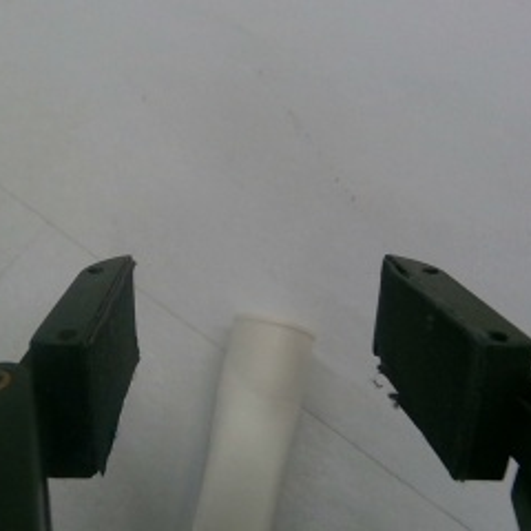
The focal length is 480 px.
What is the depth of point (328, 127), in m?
0.177
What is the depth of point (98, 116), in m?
0.181
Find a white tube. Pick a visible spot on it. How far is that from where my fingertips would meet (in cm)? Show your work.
Where the fingertips would meet: at (251, 292), depth ~ 11.2 cm
White tube: at (268, 355), depth ~ 13.0 cm
Ahead = object depth - fingertip depth = 13.0 - 11.2 = 1.8 cm
Right of the fingertips ~ 0.6 cm
Down from the fingertips ~ 1.8 cm
Total distance = sqrt(ahead**2 + right**2 + down**2) = sqrt(1.8**2 + 0.6**2 + 1.8**2) = 2.6 cm
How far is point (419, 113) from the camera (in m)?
0.178
